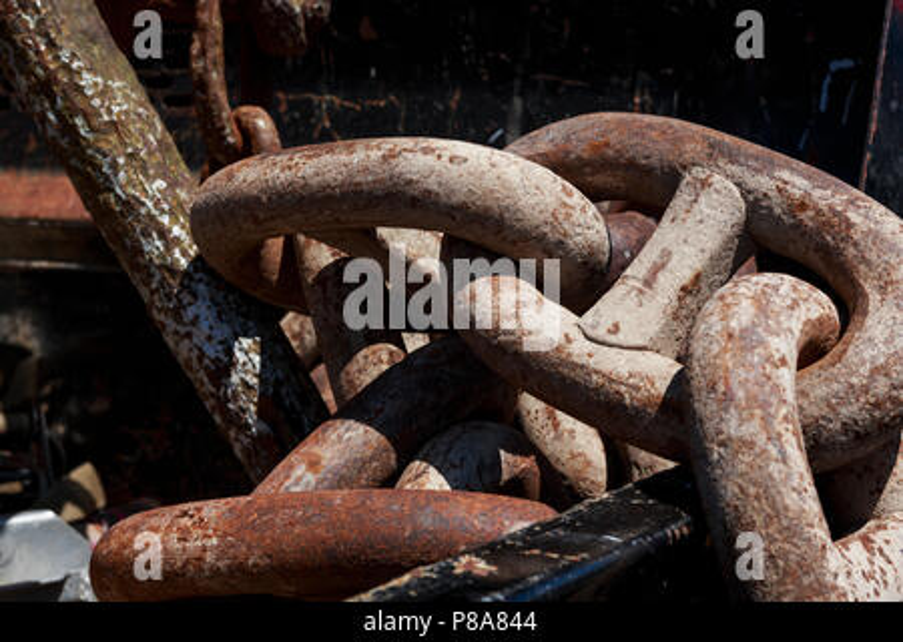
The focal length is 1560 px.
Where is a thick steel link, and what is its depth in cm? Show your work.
Position in the image: (299, 542)
Edges: (91, 566), (552, 514)
Span in pixels = √((552 - 91)² + (566 - 514)²) = 464 px
Actual span ≈ 31.7 cm
Depth = focal length · actual span / span in pixels = 1560 · 31.7 / 464 = 106.6 cm
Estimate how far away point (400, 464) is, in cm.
121.4
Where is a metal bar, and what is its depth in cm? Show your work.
Position in the image: (568, 552)
Edges: (356, 600), (697, 516)
Span in pixels = √((697 - 356)² + (600 - 516)²) = 351 px
Actual span ≈ 20.8 cm
Depth = focal length · actual span / span in pixels = 1560 · 20.8 / 351 = 92.4 cm
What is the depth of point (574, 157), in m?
1.25
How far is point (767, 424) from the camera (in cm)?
97.6
